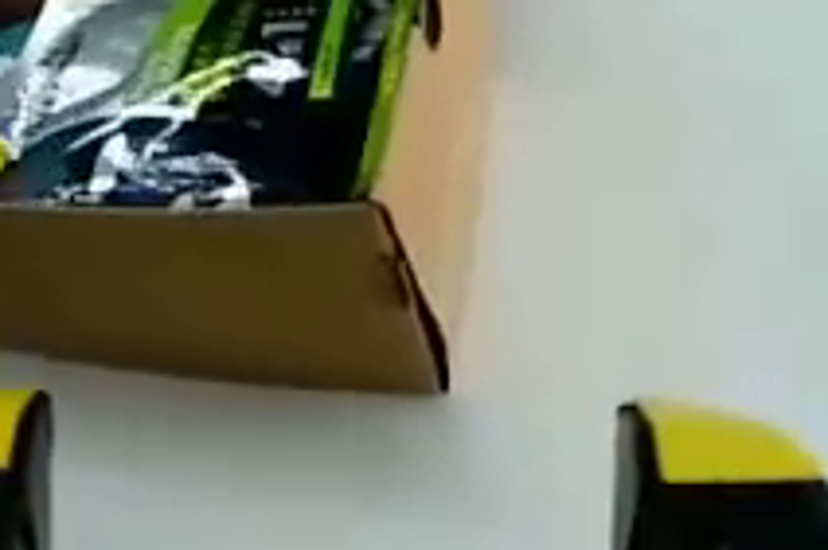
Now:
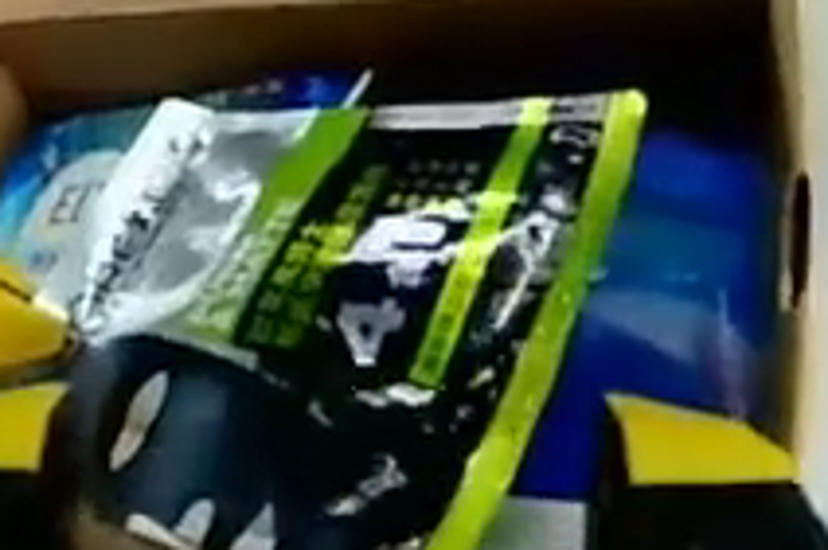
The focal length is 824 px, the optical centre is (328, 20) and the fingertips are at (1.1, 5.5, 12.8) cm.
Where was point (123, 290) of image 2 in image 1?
[48, 106]
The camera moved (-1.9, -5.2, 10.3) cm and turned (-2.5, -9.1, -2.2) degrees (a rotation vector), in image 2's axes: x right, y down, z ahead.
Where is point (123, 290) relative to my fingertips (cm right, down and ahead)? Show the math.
Match in image 1: (48, 106)
Lens distortion: significant, but it mostly cancels in the depth
Without the rotation = (48, 106) rotated by (2.5, 9.1, 2.2) degrees = (186, 59)
Disparity in y = 59 - 290 = -231 px
Pixels from centre = 59 - 20 = 39 px
Depth = (focal length · move down - pixels from centre · move ahead) / disparity = (824 · (-5.2) - 39 · 10.3) / (-231) = (-4284.8 - 401.7) / (-231) = -4686.5 / (-231) = 20.3 cm
Right of the camera ≈ -5.4 cm
Down from the camera ≈ 7.1 cm
From the fingertips = (right, down, depth) - fingertips = (-5.4, 7.1, 20.3) - (1.1, 5.5, 12.8) = (-6.5, 1.6, 7.5) cm
Between the fingers? no
